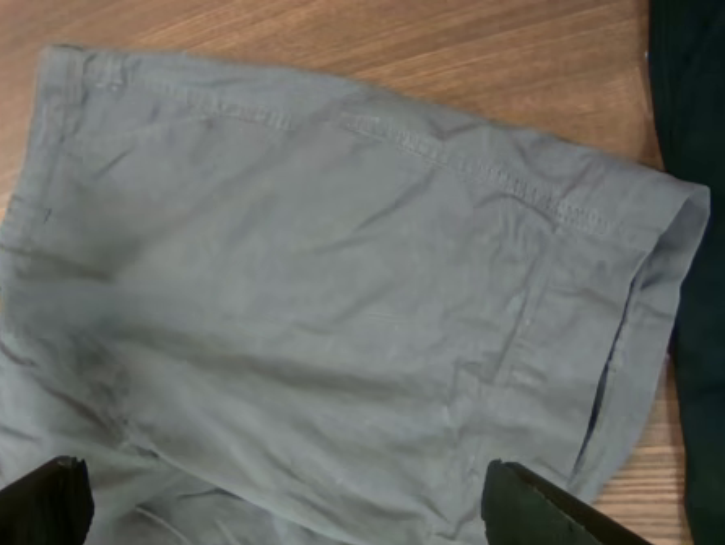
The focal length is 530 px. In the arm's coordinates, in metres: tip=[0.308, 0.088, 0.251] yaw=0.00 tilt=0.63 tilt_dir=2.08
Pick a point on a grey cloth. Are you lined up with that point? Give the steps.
Grey cloth: at (332, 285)
Going straight down, the gripper lands at: (421, 391)
Error right in the image ≈ -0.058 m
Error up in the image ≈ 0.069 m
Image right, in the arm's axes = (cos(yaw), sin(yaw)) = (cos(0.00), sin(0.00)) = (1.000, 0.000)
Image up, in the arm's axes = (-sin(yaw), cos(yaw)) = (0.000, 1.000)
Move = error right * image right + error up * image up = -0.058 * (1.000, 0.000) + 0.069 * (0.000, 1.000) = (-0.058, 0.069) m
Target = tip + move = (0.308, 0.088) + (-0.058, 0.069) = (0.250, 0.157) m
Length of the move = sqrt((-0.058)^2 + 0.069^2) = 0.090 m
Lined up (within 0.02 m)? 0.090 >= 0.02, so no
